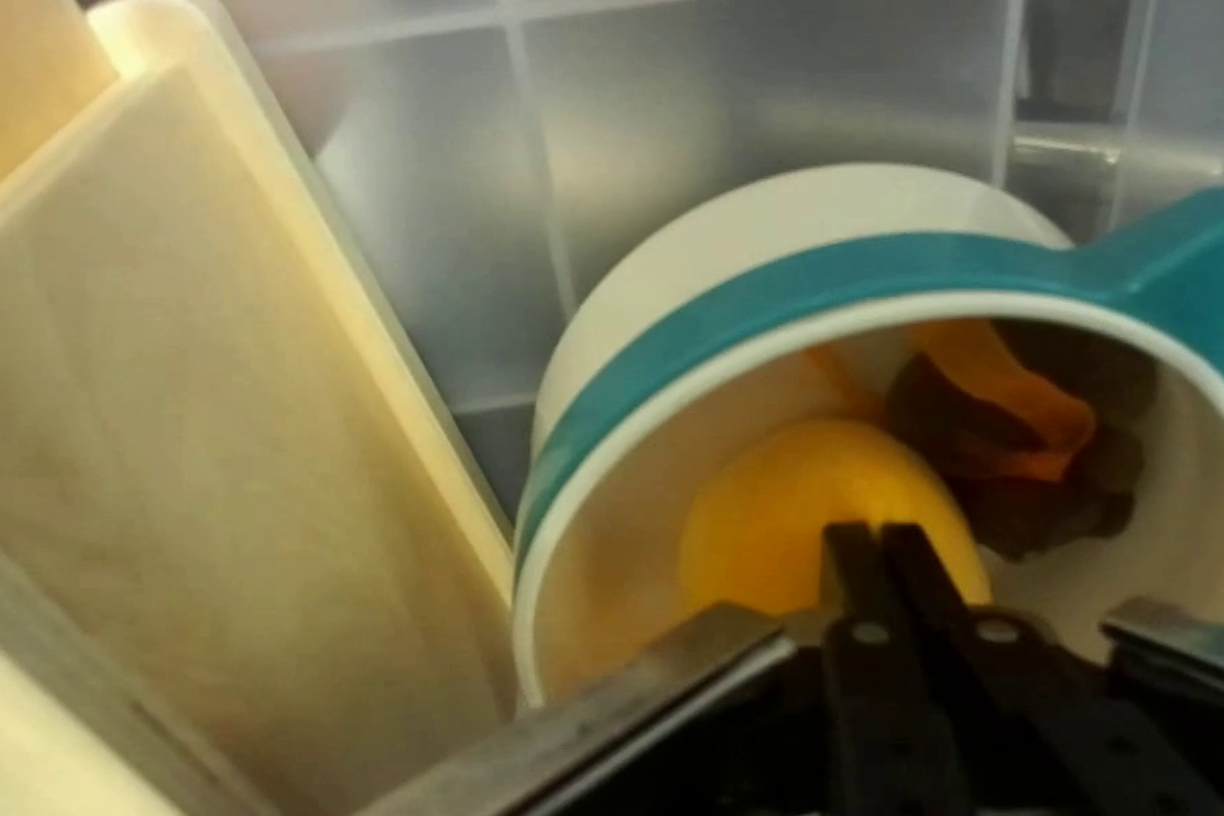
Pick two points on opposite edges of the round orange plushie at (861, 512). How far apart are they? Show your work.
Actual span ~ 5.1 cm
Edge pixels: (684, 524), (958, 506)
Apparent span = sqrt((958 - 684)**2 + (524 - 506)**2) = 275 px
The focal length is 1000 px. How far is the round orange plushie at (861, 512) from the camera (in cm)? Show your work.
Distance from the camera = focal length * actual span / apparent span = 1000 * 5.1 / 275 = 18.5 cm
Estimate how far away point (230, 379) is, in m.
0.136
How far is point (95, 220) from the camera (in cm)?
11.8
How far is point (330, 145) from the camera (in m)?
0.171
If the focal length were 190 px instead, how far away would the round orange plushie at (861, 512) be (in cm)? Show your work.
Distance from the camera = focal length * actual span / apparent span = 190 * 5.1 / 275 = 3.5 cm
